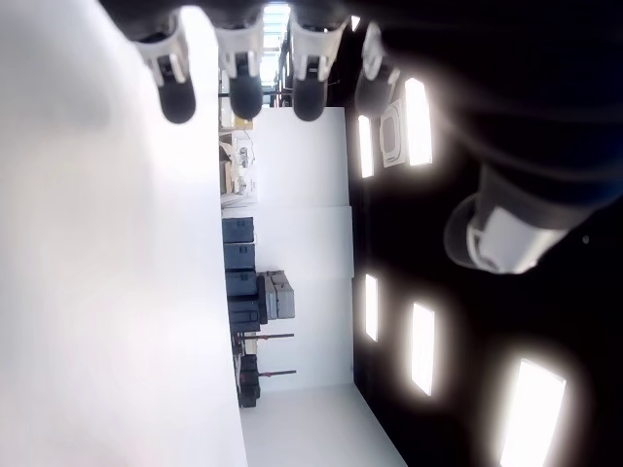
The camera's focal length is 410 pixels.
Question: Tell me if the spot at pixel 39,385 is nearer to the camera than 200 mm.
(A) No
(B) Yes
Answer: B

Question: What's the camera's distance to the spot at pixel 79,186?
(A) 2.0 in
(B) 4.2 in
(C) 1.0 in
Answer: B

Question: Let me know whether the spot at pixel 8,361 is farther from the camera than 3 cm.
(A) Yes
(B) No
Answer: A

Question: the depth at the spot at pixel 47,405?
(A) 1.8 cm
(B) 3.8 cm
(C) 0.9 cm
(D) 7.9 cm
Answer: D

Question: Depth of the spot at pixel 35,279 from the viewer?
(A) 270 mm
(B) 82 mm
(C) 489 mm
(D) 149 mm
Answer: B

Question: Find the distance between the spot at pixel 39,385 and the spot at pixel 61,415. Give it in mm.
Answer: 14 mm

